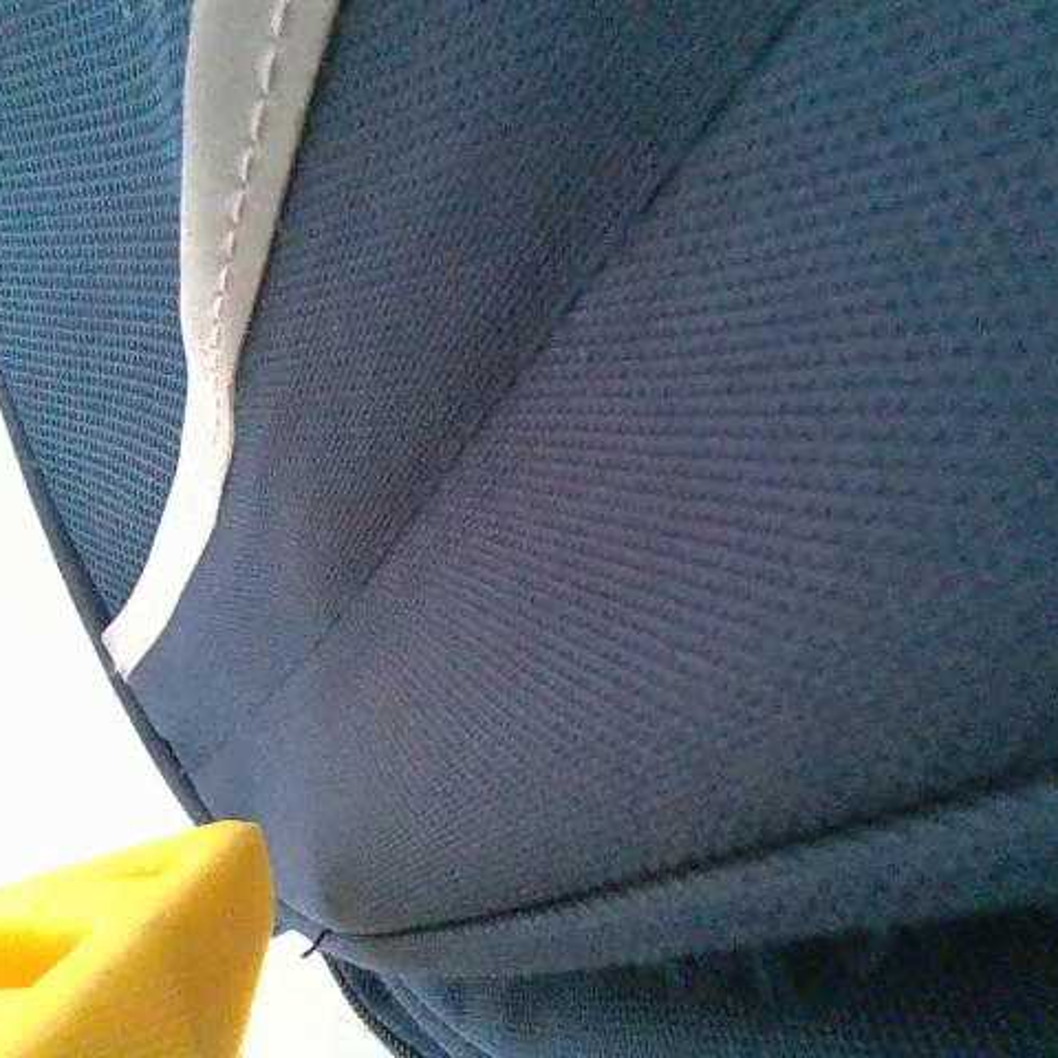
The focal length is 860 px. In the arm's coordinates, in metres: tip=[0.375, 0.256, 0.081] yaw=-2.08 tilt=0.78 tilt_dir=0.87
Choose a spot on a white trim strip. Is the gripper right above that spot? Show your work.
White trim strip: pixel (221, 331)
Spot straight below the gripper: (564, 856)
Error right in the picture ≈ -0.031 m
Error up in the picture ≈ 0.056 m
Picture right, in the arm's axes = (cos(yaw), sin(yaw)) = (cos(-2.08), sin(-2.08)) = (-0.487, -0.873)
Picture up, in the arm's axes = (-sin(yaw), cos(yaw)) = (0.873, -0.487)
Move = error right · picture right + error up · picture up = -0.031 · (-0.487, -0.873) + 0.056 · (0.873, -0.487) = (0.064, 0.000) m
New position = tip + move = (0.375, 0.256) + (0.064, 0.000) = (0.439, 0.256) m
Length of the move = √(0.064² + 0.000²) = 0.064 m
Lined up (within 0.02 m)? 0.064 ≥ 0.02, so no
